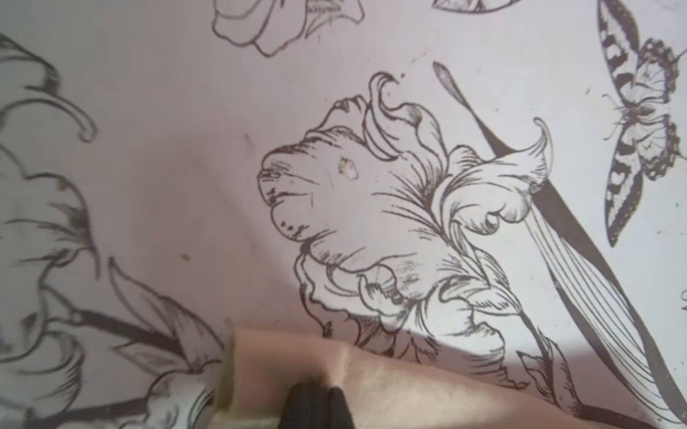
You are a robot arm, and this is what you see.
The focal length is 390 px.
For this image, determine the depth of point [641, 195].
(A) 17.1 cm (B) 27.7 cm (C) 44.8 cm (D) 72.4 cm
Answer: A
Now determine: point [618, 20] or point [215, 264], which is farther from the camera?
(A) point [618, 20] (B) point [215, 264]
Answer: A
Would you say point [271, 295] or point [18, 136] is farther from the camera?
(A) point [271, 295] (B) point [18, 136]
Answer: A
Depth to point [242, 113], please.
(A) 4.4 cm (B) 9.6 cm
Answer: B
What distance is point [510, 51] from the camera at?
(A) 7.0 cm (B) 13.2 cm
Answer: B
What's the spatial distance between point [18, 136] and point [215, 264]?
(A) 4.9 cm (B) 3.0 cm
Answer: A
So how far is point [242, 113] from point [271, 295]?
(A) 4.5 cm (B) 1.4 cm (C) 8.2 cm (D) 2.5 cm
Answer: A
